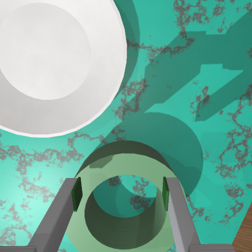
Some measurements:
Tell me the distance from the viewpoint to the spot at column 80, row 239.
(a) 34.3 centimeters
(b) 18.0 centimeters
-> b
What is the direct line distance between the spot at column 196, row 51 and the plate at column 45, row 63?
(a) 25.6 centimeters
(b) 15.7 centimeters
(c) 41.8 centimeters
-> b
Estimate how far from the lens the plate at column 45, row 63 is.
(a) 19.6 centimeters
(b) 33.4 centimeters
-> a
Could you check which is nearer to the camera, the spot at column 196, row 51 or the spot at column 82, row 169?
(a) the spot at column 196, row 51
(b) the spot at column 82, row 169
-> b
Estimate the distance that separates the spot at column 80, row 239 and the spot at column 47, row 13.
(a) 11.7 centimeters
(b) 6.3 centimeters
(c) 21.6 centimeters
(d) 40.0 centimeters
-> c
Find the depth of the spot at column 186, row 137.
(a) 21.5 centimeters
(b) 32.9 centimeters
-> a
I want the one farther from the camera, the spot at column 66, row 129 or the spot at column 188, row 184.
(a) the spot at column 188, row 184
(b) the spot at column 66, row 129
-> a
